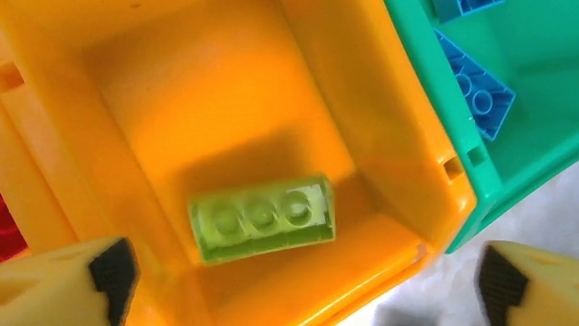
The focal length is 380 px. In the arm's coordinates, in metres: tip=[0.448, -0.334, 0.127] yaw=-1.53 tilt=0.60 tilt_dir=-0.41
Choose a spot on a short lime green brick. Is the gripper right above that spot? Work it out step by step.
Short lime green brick: pixel (262, 217)
Spot straight below the gripper: (257, 214)
Offset right in the image: about 0.002 m
Offset up in the image: about -0.001 m
Image right, in the arm's axes = (cos(yaw), sin(yaw)) = (cos(-1.53), sin(-1.53)) = (0.041, -0.999)
Image up, in the arm's axes = (-sin(yaw), cos(yaw)) = (0.999, 0.041)
Move = offset right * image right + offset up * image up = 0.002 * (0.041, -0.999) + (-0.001) * (0.999, 0.041) = (-0.001, -0.002) m
Target = tip + move = (0.448, -0.334) + (-0.001, -0.002) = (0.447, -0.336) m
Distance to move = sqrt((-0.001)^2 + (-0.002)^2) = 0.002 m
Lined up (within 0.02 m)? 0.002 < 0.02, so yes
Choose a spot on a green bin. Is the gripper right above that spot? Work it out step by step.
Green bin: pixel (548, 68)
Spot straight below the gripper: (257, 214)
Offset right in the image: about 0.168 m
Offset up in the image: about 0.074 m
Image right, in the arm's axes = (cos(yaw), sin(yaw)) = (cos(-1.53), sin(-1.53)) = (0.041, -0.999)
Image up, in the arm's axes = (-sin(yaw), cos(yaw)) = (0.999, 0.041)
Move = offset right * image right + offset up * image up = 0.168 * (0.041, -0.999) + 0.074 * (0.999, 0.041) = (0.081, -0.165) m
Target = tip + move = (0.448, -0.334) + (0.081, -0.165) = (0.529, -0.499) m
Distance to move = sqrt(0.081^2 + (-0.165)^2) = 0.184 m
Lined up (within 0.02 m)? 0.184 >= 0.02, so no
